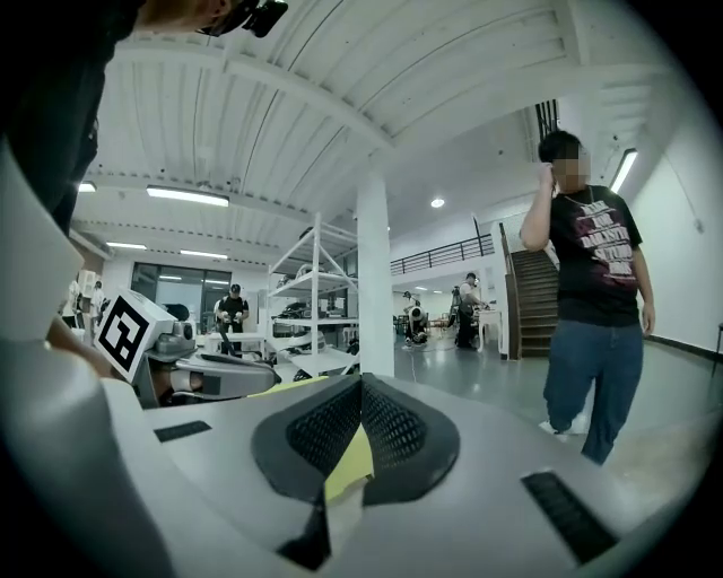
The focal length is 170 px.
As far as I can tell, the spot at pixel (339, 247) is 2.0 m from the camera.
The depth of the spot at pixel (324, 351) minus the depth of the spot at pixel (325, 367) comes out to 0.6 m.
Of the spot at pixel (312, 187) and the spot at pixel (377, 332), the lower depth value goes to the spot at pixel (377, 332).
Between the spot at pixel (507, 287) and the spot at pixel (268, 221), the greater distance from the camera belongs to the spot at pixel (268, 221).
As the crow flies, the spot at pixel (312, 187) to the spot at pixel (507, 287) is 3.3 m.
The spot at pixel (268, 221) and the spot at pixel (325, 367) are 3.1 m apart.
